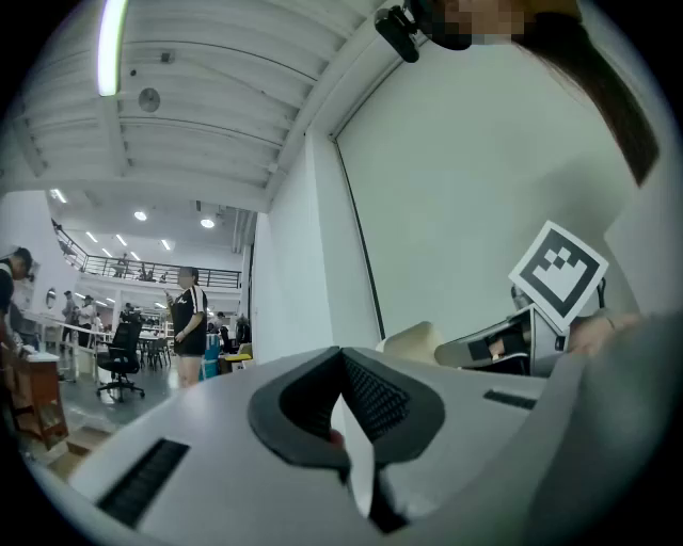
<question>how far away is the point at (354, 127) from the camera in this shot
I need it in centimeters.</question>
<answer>98.4 centimeters.</answer>
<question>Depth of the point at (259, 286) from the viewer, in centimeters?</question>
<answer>188.9 centimeters.</answer>
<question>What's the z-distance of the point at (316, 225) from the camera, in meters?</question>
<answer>0.721 meters.</answer>
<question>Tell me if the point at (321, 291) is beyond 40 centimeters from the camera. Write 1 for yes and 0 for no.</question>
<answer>1</answer>
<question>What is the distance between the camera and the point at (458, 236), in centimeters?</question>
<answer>46.5 centimeters.</answer>
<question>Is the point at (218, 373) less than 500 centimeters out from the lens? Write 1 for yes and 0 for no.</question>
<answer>1</answer>
